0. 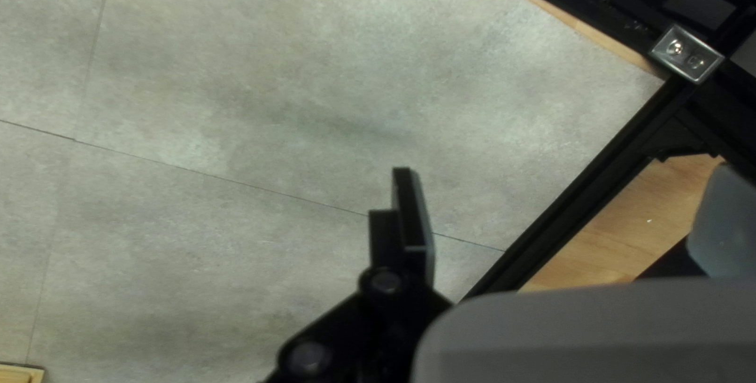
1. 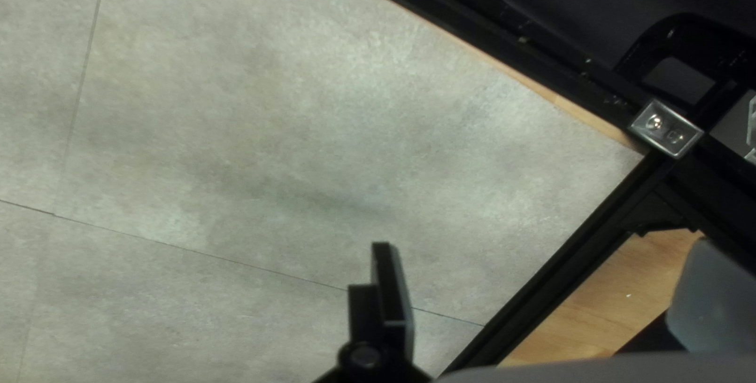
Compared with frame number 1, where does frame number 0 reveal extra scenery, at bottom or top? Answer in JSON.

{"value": "bottom"}

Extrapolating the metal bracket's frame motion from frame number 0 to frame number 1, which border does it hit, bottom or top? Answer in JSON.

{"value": "bottom"}

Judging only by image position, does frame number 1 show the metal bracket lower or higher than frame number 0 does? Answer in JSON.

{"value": "lower"}

